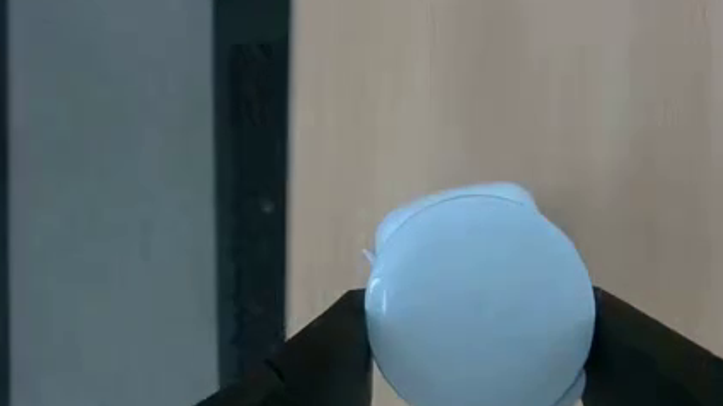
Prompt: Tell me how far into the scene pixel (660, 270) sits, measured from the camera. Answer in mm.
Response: ~152 mm

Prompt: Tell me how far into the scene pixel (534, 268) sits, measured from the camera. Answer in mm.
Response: ~91 mm

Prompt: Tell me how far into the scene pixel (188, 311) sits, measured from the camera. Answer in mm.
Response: ~1309 mm

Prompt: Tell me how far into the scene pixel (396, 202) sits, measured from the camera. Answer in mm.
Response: ~181 mm

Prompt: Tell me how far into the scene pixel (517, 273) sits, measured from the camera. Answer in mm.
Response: ~92 mm

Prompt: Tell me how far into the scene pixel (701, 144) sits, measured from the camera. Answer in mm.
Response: ~149 mm

